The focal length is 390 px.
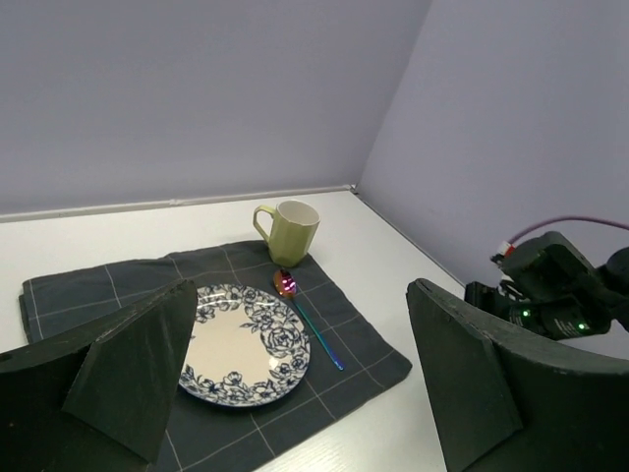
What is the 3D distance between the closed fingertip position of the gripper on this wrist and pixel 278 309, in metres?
0.484

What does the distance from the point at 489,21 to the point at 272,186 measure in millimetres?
595

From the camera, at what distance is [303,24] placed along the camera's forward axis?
735 millimetres

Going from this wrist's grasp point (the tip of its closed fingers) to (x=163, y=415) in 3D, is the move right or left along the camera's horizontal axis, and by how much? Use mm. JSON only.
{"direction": "left", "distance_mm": 42}

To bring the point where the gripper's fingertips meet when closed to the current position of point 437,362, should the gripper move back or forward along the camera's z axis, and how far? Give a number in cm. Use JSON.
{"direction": "back", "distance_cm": 3.2}

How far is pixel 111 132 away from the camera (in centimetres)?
65.9

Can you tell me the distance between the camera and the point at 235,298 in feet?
2.026

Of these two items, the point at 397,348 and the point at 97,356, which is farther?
the point at 397,348

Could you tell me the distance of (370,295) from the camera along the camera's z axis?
745 millimetres

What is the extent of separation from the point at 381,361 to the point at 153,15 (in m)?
0.647

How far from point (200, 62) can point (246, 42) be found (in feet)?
0.306

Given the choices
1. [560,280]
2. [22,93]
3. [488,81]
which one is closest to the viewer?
[560,280]

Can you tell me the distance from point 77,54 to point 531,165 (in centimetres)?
83.0

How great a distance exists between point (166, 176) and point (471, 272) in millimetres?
720

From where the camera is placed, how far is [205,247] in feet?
2.332

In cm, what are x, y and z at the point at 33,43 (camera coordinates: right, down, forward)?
(-39.2, -27.4, 52.7)

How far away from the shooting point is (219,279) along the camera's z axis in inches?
25.28

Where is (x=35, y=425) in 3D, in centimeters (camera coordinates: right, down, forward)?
(-4.9, 3.2, 6.6)

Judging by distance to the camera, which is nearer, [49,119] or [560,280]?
[560,280]

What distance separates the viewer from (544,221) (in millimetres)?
770

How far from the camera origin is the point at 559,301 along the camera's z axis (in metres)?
0.424

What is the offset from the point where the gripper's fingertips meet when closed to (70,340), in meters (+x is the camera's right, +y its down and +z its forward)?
(-0.051, 0.006, -0.063)

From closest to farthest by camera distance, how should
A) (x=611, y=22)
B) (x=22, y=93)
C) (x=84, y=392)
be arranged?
1. (x=84, y=392)
2. (x=22, y=93)
3. (x=611, y=22)

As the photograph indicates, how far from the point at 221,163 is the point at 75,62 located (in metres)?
0.321

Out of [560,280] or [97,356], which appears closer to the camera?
[97,356]

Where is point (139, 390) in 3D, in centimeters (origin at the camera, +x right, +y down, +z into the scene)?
(-4.8, 4.0, 10.3)

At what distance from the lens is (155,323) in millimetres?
113
